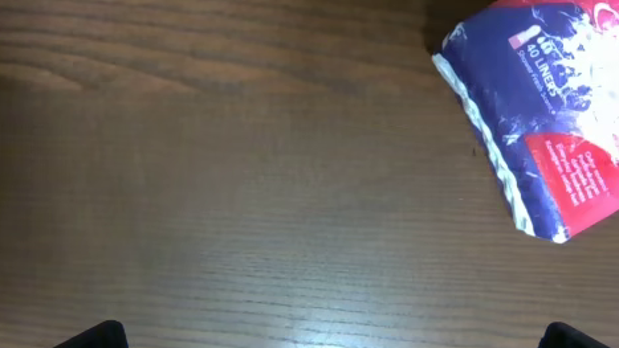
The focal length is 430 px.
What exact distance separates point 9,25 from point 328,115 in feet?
0.70

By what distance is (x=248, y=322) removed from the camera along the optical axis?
0.29 meters

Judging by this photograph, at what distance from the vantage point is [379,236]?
0.918 ft

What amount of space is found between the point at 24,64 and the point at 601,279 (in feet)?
1.32

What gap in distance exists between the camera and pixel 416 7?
0.28 meters

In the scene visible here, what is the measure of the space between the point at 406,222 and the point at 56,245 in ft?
0.76

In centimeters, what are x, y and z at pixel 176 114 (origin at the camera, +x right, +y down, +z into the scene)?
(-8.5, -3.8, 28.5)

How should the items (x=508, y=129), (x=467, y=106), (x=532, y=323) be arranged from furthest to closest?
(x=532, y=323)
(x=467, y=106)
(x=508, y=129)

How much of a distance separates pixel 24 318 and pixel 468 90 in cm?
32.0

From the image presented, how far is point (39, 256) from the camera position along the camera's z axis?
11.49 inches

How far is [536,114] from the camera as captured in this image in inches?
8.61

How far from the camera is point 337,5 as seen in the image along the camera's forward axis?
0.28 m

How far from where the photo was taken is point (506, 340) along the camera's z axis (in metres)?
0.28

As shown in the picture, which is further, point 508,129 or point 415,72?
point 415,72

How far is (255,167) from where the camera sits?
0.928 feet

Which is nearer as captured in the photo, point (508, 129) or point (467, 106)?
point (508, 129)

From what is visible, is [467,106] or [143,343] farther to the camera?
[143,343]

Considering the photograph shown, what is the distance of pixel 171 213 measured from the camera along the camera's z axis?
0.29 m

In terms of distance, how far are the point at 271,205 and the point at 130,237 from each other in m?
0.10

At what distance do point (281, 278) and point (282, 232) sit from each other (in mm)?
31

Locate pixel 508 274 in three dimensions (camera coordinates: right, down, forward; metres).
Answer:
(0.132, 0.067, 0.276)

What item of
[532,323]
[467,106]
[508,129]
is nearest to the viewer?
[508,129]

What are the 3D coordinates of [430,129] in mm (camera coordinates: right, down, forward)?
(78, -29, 277)
